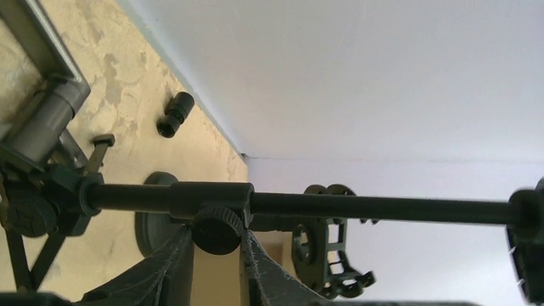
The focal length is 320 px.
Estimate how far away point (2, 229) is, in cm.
19.7
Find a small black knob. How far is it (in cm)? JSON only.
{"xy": [219, 228], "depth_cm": 13.1}
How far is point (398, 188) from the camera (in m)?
0.91
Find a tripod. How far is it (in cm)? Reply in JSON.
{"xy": [51, 192], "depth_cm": 16.4}
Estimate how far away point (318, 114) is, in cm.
61.8
